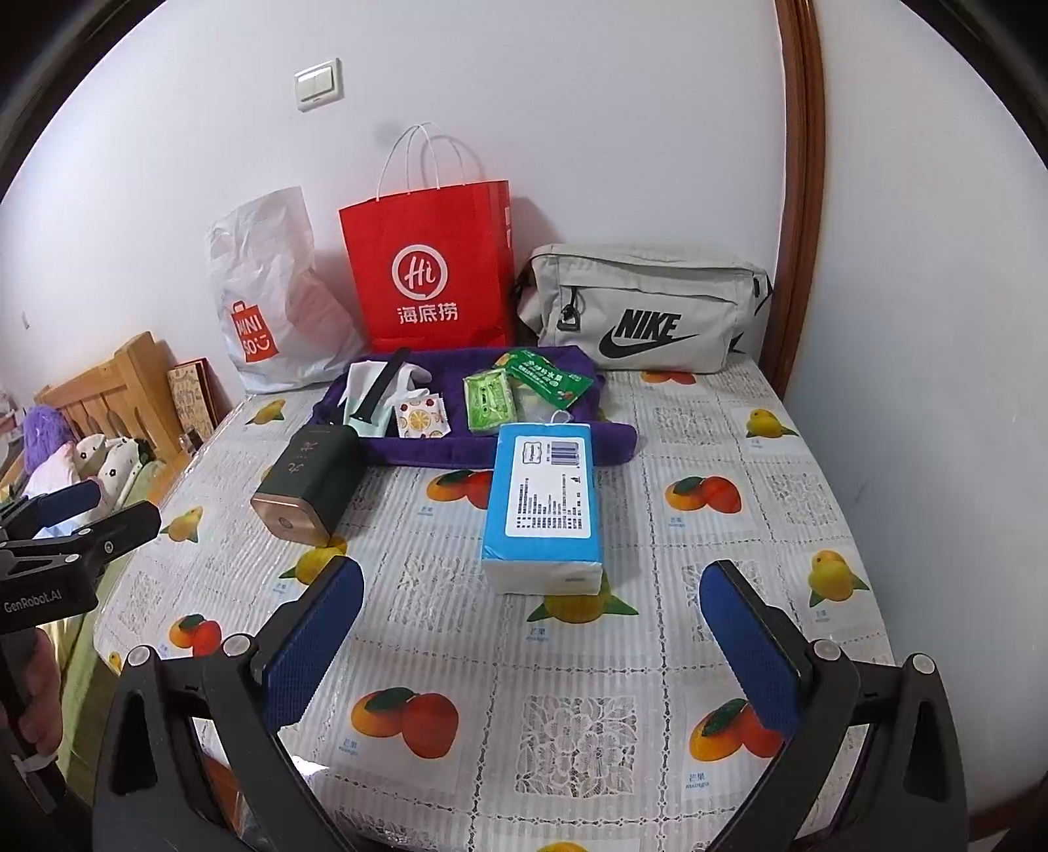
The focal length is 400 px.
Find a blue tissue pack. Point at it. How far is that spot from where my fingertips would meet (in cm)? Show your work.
Where the fingertips would meet: pixel (535, 556), depth: about 12.9 cm
Blue tissue pack: pixel (540, 545), depth: about 28.8 cm
Ahead = object depth - fingertip depth = 28.8 - 12.9 = 15.9 cm
Right of the fingertips: about 0.5 cm
Down from the fingertips: about 3.6 cm
Total distance = sqrt(ahead^2 + right^2 + down^2) = sqrt(15.9^2 + 0.5^2 + 3.6^2) = 16.3 cm
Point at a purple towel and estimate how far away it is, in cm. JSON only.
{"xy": [471, 451], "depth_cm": 42.2}
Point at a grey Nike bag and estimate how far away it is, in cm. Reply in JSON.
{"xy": [631, 306], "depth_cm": 51.9}
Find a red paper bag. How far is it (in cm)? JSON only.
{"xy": [431, 255], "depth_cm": 50.4}
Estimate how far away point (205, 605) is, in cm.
29.1
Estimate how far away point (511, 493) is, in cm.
32.5
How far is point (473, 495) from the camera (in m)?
0.41
